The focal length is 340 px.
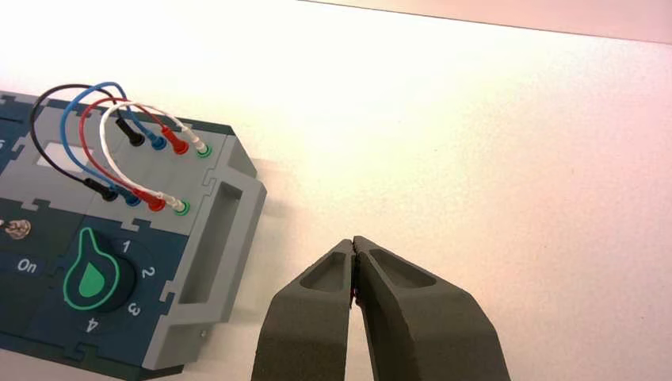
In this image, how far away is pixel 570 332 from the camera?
309 millimetres

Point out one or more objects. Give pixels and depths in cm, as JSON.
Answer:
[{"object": "handle", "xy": [214, 238], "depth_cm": 29.2}]

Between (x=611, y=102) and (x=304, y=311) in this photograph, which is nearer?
(x=304, y=311)

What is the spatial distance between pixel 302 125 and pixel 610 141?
35.8 cm

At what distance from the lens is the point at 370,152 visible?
1.299 ft

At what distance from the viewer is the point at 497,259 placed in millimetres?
339

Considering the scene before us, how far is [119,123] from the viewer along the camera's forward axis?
0.970 feet

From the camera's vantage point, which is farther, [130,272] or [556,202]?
[556,202]

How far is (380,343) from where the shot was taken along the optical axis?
4.17 inches

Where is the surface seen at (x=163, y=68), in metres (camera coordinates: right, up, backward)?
(-0.226, 0.167, -0.452)

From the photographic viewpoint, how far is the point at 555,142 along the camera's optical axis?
0.386m

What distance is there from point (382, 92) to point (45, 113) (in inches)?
14.45

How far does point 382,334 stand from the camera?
0.346 ft

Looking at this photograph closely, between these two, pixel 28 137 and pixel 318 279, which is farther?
pixel 28 137

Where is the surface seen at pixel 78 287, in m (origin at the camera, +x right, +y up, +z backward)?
(-0.185, -0.070, -0.245)

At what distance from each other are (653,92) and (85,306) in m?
0.621

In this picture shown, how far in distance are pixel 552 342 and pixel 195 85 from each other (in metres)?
0.493

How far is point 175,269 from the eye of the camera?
0.876 feet
